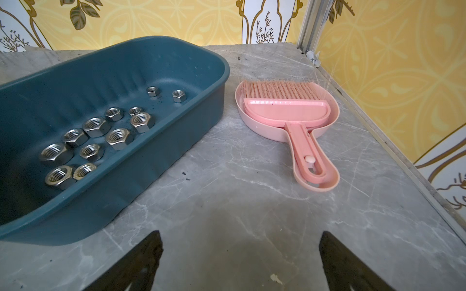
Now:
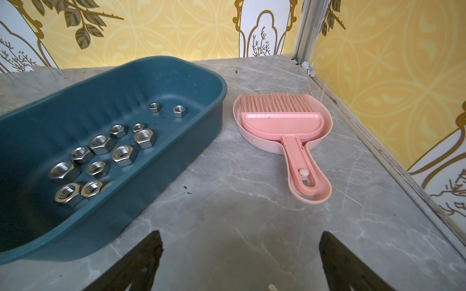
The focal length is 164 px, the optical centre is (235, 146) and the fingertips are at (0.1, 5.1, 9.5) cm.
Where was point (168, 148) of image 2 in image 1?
[165, 129]
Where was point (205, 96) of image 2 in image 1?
[206, 79]
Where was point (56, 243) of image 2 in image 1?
[43, 225]
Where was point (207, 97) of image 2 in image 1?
[208, 81]
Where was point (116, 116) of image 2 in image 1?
[112, 98]
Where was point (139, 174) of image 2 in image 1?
[133, 155]
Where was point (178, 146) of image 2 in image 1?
[177, 128]
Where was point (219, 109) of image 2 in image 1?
[221, 93]
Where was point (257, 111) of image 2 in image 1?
[260, 97]
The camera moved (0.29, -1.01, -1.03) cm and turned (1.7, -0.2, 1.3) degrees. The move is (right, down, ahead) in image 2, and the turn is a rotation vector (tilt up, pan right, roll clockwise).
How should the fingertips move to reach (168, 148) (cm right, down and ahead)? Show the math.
Same point in image 1: (165, 129)
Lens distortion: small, but non-square pixels can throw off triangulation
Depth ≈ 15.6 cm
Right of the camera = (x − centre x) × depth ÷ focal length = (168 − 235) × 15.6 ÷ 164 = -6.4 cm
Down from the camera = (y − centre y) × depth ÷ focal length = (148 − 146) × 15.6 ÷ 164 = 0.2 cm
From the fingertips = (right, down, depth) − fingertips = (-6.4, 0.2, 15.6) − (0.1, 5.1, 9.5) = (-6.5, -4.9, 6.1) cm
Is that point where the fingertips would close? no
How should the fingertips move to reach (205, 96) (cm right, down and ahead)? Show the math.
Same point in image 1: (206, 79)
Lens distortion: small, but non-square pixels can throw off triangulation
Depth ≈ 26.4 cm
Right of the camera ≈ -4.8 cm
Down from the camera ≈ -7.5 cm
From the fingertips = (right, down, depth) − fingertips = (-4.8, -7.5, 26.4) − (0.1, 5.1, 9.5) = (-4.9, -12.6, 16.9) cm
Is that point where the fingertips would close? no
